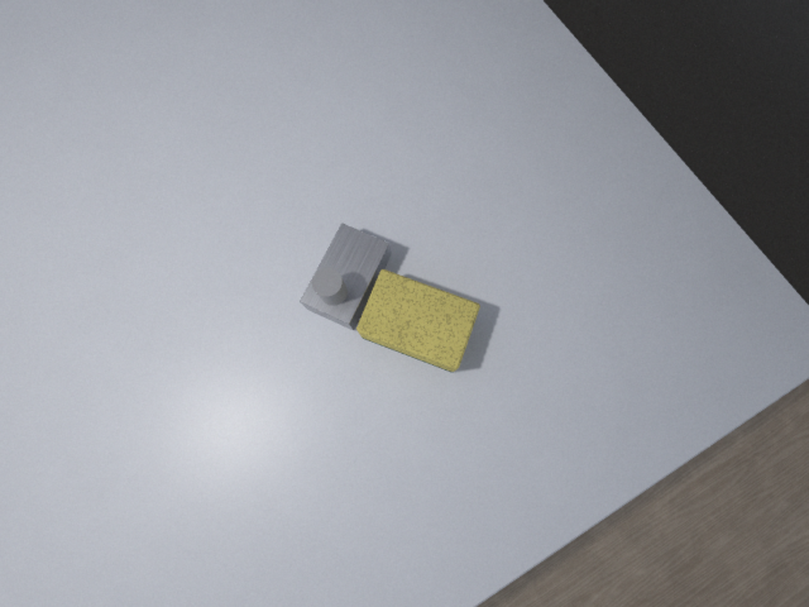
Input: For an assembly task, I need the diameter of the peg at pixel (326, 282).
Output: 0.026 m
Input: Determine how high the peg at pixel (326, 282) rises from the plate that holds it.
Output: 0.032 m
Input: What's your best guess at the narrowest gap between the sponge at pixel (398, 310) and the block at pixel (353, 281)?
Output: 0.005 m
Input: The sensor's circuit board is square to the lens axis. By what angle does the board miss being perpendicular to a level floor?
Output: 75 degrees
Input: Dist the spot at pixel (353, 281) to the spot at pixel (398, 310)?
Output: 0.053 m
